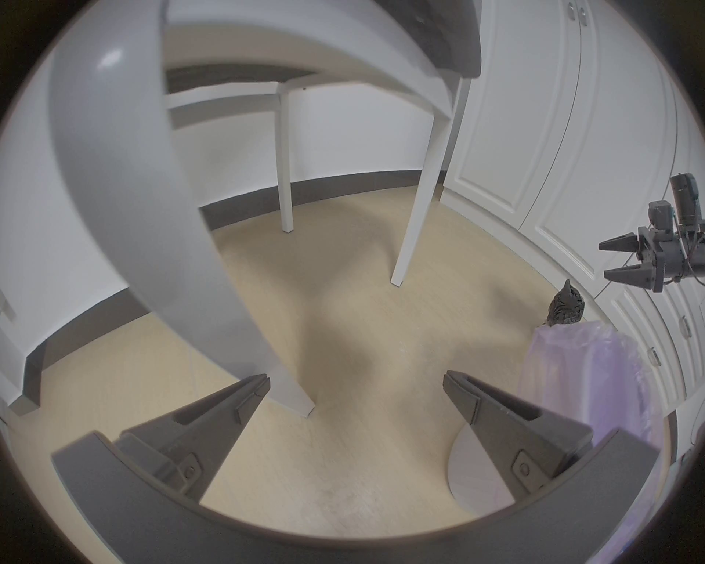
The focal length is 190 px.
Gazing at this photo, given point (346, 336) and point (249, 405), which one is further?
point (346, 336)

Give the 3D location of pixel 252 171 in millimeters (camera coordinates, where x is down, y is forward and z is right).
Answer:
(-363, 520, -321)

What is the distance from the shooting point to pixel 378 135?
2.176ft

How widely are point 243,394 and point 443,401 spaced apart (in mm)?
334

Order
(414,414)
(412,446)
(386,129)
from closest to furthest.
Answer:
(412,446) → (414,414) → (386,129)

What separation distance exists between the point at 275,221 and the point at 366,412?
1.980 ft

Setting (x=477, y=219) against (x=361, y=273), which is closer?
(x=361, y=273)

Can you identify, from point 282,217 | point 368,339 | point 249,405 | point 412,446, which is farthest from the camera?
point 282,217

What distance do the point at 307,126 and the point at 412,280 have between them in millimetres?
600

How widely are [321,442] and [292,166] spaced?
2.486 ft

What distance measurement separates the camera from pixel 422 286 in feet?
1.500

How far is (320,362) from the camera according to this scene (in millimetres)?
313

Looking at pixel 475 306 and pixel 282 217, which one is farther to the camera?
pixel 282 217

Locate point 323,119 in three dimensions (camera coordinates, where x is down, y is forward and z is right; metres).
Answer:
(-0.561, 0.519, -0.097)

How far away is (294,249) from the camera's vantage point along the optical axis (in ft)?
1.681

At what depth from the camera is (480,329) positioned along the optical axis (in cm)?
38.1

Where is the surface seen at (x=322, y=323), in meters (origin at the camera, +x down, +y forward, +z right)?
(0.080, 0.367, -0.056)

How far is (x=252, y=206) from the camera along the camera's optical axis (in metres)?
0.591

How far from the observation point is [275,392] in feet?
0.388

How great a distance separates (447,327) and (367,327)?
0.177 meters

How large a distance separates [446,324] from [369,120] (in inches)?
30.19

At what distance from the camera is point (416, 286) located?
1.494 ft

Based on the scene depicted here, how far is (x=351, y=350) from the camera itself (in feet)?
1.099
